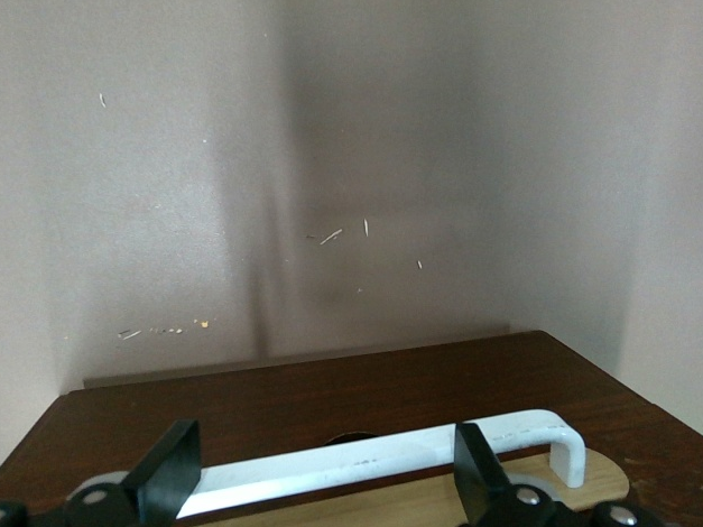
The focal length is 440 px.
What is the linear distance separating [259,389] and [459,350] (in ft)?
0.465

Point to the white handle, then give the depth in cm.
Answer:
(373, 453), 15.1 cm

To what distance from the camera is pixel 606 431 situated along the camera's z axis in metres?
0.213

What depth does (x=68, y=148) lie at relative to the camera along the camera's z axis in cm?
24.3

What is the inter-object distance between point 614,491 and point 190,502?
15.5 centimetres

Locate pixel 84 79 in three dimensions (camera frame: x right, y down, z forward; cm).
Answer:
(-14.5, -10.0, 23.7)

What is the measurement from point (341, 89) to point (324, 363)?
0.582ft

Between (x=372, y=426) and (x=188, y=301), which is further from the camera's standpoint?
(x=188, y=301)

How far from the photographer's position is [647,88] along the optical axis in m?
0.304

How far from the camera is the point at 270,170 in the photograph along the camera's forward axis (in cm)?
26.9

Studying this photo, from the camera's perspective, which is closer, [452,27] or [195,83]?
[195,83]

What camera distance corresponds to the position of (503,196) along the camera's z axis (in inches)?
11.99

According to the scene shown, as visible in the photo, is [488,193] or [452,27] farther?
[488,193]

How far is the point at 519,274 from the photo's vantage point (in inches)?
12.72

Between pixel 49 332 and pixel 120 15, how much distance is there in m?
0.189

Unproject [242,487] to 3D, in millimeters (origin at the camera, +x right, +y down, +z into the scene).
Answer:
(-35, 73, 140)

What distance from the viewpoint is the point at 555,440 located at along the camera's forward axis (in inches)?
6.37

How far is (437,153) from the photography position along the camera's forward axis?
0.942ft
